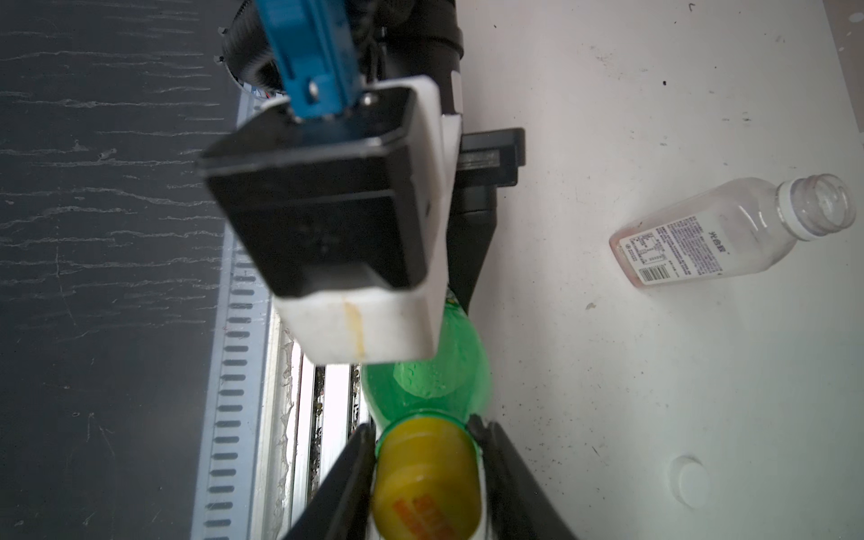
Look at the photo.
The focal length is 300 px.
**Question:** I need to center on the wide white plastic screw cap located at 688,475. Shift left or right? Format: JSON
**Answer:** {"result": "right"}

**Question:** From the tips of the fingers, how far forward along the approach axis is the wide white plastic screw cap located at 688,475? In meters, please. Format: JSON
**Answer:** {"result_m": 0.126}

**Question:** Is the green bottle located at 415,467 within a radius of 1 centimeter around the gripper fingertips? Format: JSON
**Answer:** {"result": false}

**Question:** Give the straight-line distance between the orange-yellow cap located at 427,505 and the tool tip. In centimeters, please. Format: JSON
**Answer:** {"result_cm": 2.2}

